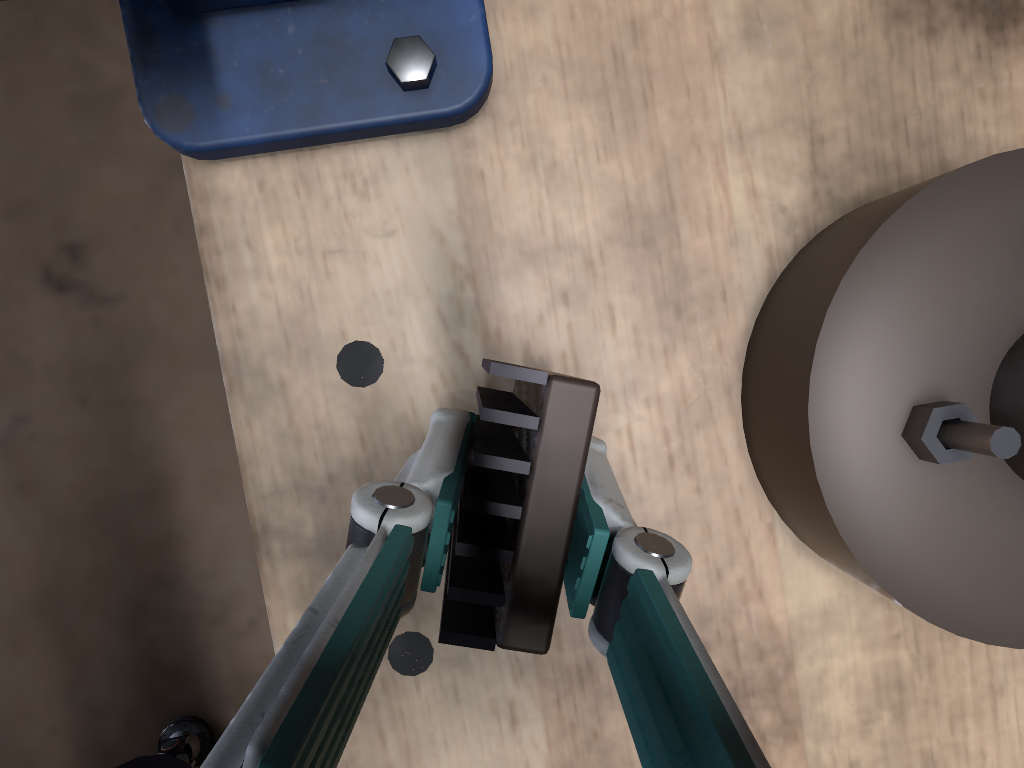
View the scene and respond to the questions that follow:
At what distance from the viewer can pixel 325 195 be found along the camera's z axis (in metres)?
0.230

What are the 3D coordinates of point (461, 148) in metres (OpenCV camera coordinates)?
(-0.020, -0.093, 0.232)

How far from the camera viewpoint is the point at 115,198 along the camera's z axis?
106.5cm

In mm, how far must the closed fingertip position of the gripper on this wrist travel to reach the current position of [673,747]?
86

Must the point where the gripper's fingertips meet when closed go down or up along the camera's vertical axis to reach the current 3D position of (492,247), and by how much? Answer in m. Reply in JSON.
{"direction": "up", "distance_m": 0.083}

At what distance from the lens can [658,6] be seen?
234 mm

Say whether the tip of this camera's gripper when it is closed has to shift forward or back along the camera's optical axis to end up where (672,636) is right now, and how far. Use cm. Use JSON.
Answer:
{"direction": "back", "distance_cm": 6.9}

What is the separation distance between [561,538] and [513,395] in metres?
0.078

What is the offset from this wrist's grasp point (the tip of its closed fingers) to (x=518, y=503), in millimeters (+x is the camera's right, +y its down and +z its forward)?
(1, 2, -23)

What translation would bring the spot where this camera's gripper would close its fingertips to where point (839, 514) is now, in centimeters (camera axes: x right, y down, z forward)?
(10.8, 1.5, 2.5)

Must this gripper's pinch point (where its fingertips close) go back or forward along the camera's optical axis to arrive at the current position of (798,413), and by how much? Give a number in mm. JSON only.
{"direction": "forward", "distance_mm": 29}

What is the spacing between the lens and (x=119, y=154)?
106.1 centimetres

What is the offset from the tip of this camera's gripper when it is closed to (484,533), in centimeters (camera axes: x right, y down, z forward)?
(-0.8, 1.1, -1.5)

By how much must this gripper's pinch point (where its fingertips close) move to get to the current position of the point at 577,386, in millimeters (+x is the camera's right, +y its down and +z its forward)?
(16, -28, -27)

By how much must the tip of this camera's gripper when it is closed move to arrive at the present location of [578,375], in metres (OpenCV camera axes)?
(0.027, -0.032, 0.069)

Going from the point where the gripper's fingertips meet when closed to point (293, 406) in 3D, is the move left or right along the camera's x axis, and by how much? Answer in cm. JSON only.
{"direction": "left", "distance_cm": 8.7}

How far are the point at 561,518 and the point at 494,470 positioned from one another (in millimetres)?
43

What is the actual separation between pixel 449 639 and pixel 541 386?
66mm

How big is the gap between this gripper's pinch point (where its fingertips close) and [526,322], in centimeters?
8.6

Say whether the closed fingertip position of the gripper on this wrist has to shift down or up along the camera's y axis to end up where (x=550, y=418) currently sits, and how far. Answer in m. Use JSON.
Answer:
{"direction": "up", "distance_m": 0.020}
